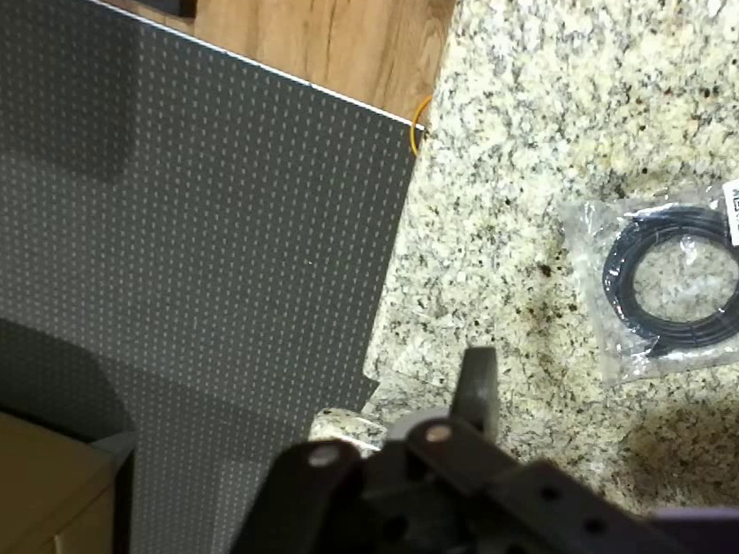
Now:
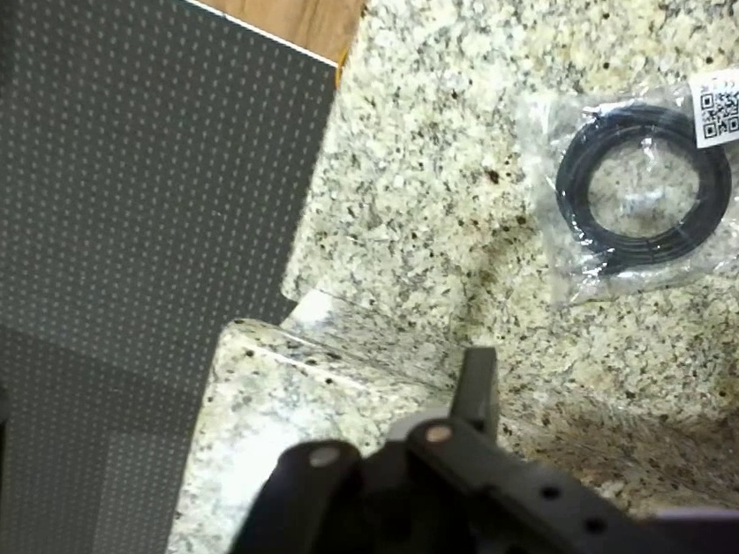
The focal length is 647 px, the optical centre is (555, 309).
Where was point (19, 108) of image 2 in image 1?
[140, 176]
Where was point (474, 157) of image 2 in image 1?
[528, 254]
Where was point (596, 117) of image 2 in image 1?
[636, 222]
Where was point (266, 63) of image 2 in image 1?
[348, 124]
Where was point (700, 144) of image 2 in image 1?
[735, 242]
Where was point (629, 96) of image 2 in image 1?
[667, 200]
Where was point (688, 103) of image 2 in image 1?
[722, 206]
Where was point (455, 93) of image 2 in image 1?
[508, 200]
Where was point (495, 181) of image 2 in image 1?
[548, 274]
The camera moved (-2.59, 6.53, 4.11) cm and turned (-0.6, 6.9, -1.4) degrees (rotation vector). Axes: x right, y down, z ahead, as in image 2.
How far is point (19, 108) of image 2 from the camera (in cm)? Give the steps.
Match in image 1: (140, 176)
Lens distortion: small
With the camera's turn undone = (140, 176) rotated by (0.6, -6.9, 1.4) degrees = (23, 144)
Parallax in y = 144 - 108 = 36 px
Pixels from centre = 144 - 309 = -165 px
Depth = (focal length * move down - pixels from centre * move ahead) / parallax = (647 * 6.53 - (-165) * 4.11) / 36 = (4224.91 - (-678.15)) / 36 = 4903.06 / 36 = 136.2 cm
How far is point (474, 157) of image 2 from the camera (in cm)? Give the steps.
Match in image 1: (528, 254)
Lens distortion: small
With the camera's turn undone = (528, 254) rotated by (0.6, -6.9, 1.4) degrees = (451, 245)
Parallax in y = 245 - 157 = 88 px
Pixels from centre = 245 - 309 = -64 px
Depth = (focal length * move down - pixels from centre * move ahead) / parallax = (647 * 6.53 - (-64) * 4.11) / 88 = (4224.91 - (-263.04)) / 88 = 4487.95 / 88 = 51.0 cm
